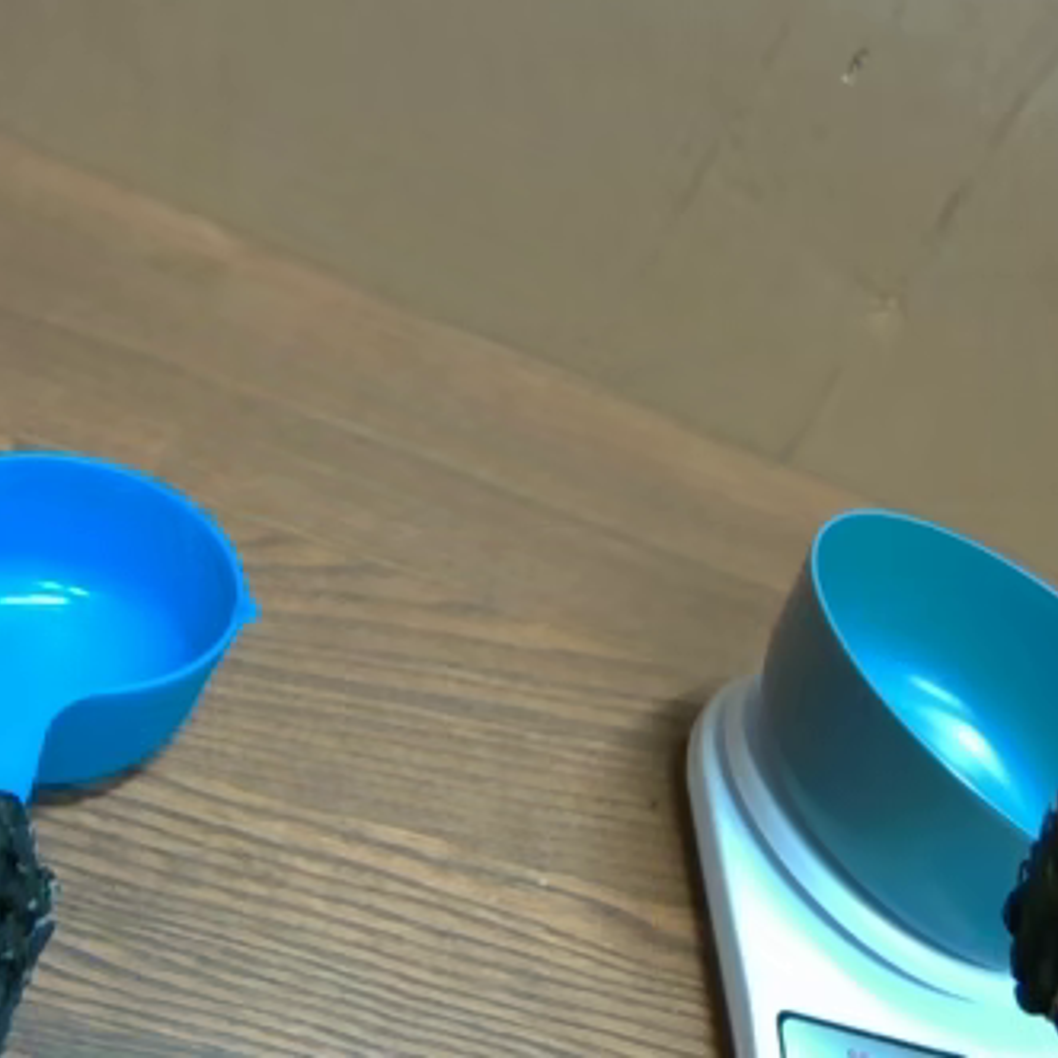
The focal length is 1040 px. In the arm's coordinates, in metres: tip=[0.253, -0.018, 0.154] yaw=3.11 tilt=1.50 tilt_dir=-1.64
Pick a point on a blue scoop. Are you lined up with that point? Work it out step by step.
Blue scoop: pixel (62, 612)
Where the gripper would land if it went straight down: below the picture
Error right in the picture ~ -0.078 m
Error up in the picture ~ 0.175 m
Picture right, in the arm's axes = (cos(yaw), sin(yaw)) = (cos(3.11), sin(3.11)) = (-1.000, 0.032)
Picture up, in the arm's axes = (-sin(yaw), cos(yaw)) = (-0.032, -1.000)
Move = error right * picture right + error up * picture up = -0.078 * (-1.000, 0.032) + 0.175 * (-0.032, -1.000) = (0.072, -0.177) m
New position = tip + move = (0.253, -0.018) + (0.072, -0.177) = (0.325, -0.195) m
Length of the move = sqrt(0.072**2 + (-0.177)**2) = 0.191 m
Lined up (within 0.02 m)? 0.191 >= 0.02, so no
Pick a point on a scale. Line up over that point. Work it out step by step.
Scale: pixel (845, 989)
Where the gripper would land if it went straight down: below the picture
Error right in the picture ~ 0.170 m
Error up in the picture ~ 0.121 m
Picture right, in the arm's axes = (cos(yaw), sin(yaw)) = (cos(3.11), sin(3.11)) = (-1.000, 0.032)
Picture up, in the arm's axes = (-sin(yaw), cos(yaw)) = (-0.032, -1.000)
Move = error right * picture right + error up * picture up = 0.170 * (-1.000, 0.032) + 0.121 * (-0.032, -1.000) = (-0.174, -0.116) m
New position = tip + move = (0.253, -0.018) + (-0.174, -0.116) = (0.079, -0.134) m
Length of the move = sqrt((-0.174)**2 + (-0.116)**2) = 0.209 m
Lined up already (within 0.02 m)? 0.209 >= 0.02, so no
